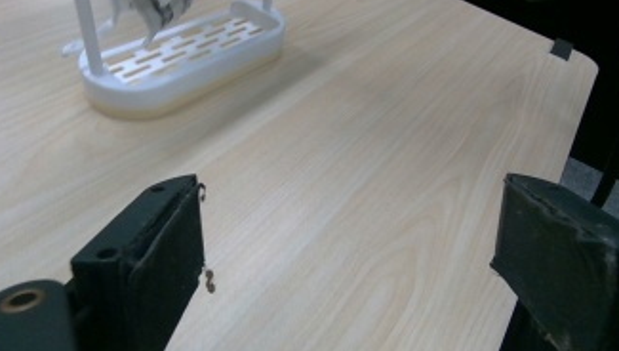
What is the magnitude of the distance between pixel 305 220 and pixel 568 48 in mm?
417

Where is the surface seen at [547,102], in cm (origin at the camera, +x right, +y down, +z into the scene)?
(22.2, -6.8, 37.7)

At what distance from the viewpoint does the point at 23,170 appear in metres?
0.225

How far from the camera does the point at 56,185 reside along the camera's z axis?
0.221m

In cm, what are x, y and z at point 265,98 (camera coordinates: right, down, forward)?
(-3.2, -5.8, 30.7)

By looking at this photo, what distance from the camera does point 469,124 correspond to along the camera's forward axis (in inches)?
12.97

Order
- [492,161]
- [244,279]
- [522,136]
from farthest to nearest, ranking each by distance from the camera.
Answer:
[522,136], [492,161], [244,279]

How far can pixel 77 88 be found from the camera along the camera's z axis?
0.278 meters

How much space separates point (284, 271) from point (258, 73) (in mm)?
177

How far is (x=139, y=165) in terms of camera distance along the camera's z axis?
24.2 centimetres

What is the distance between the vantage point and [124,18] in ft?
1.134

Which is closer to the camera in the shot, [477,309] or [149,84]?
[477,309]

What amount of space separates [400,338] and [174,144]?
0.564 ft

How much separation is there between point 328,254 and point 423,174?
0.099 m

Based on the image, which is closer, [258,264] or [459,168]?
[258,264]

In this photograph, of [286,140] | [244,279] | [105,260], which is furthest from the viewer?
[286,140]

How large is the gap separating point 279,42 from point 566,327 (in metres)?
0.302

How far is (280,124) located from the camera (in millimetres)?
288

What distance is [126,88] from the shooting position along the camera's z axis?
249 mm

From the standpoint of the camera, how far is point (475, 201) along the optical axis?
0.892 feet

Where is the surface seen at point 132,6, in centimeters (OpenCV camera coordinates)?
(-10.5, -10.0, 24.3)

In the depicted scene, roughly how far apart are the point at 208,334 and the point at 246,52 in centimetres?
20.4

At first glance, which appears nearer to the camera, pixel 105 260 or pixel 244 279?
pixel 105 260
